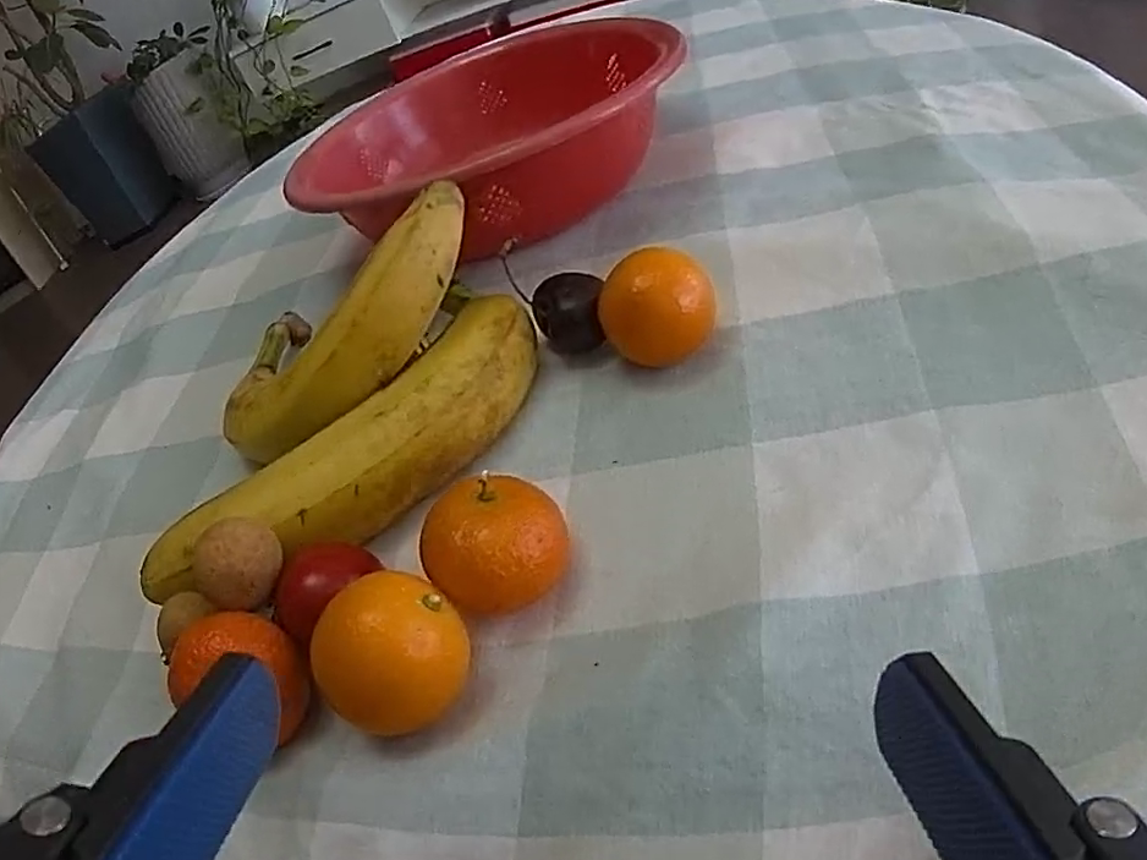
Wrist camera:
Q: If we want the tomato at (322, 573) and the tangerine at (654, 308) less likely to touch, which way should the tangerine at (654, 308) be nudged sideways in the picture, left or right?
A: right
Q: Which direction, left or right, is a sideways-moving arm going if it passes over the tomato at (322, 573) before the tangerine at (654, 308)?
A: right
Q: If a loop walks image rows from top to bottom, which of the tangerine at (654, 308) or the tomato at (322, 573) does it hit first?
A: the tangerine
